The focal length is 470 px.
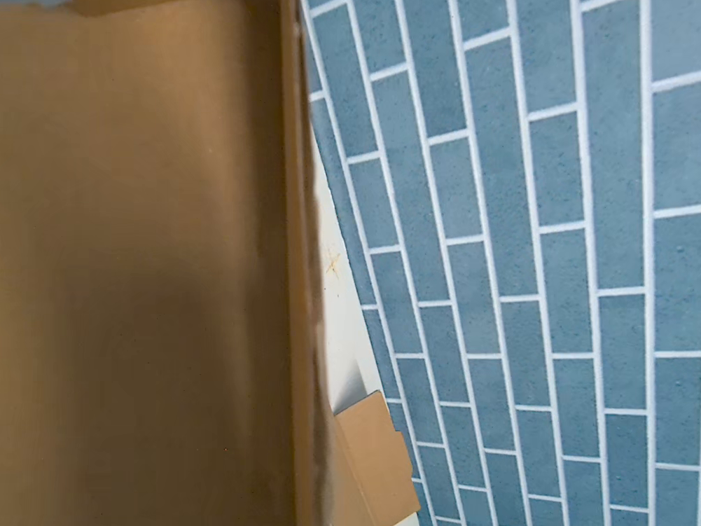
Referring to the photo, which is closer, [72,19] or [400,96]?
[72,19]

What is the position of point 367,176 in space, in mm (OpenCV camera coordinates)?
(14, -77, 485)

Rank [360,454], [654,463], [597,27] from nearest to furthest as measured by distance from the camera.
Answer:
1. [597,27]
2. [360,454]
3. [654,463]

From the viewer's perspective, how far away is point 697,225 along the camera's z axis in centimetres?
40.8

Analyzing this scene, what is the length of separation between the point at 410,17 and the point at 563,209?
20.0 cm

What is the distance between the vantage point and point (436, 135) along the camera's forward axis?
44.7cm

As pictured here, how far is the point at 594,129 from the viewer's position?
0.405 metres

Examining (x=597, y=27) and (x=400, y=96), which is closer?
(x=597, y=27)

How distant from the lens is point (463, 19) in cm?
40.5

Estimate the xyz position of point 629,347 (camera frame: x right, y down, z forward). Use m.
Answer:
(0.253, 0.076, 0.463)

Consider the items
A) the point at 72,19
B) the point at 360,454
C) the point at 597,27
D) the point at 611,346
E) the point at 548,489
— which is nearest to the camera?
the point at 72,19

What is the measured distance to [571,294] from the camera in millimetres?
462

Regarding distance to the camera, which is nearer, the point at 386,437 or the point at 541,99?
the point at 541,99

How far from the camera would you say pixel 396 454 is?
17.85 inches

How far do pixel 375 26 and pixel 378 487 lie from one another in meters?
0.396

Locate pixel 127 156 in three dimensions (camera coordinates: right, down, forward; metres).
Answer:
(-0.054, -0.024, 0.111)

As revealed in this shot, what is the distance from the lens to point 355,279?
53.7cm

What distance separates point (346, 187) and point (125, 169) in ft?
1.288

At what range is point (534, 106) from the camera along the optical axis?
412 mm

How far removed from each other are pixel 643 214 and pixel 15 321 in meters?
0.446

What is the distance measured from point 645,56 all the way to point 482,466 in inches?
16.70

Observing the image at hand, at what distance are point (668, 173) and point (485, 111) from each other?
14.3 centimetres

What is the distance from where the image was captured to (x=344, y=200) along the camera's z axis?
0.505 metres
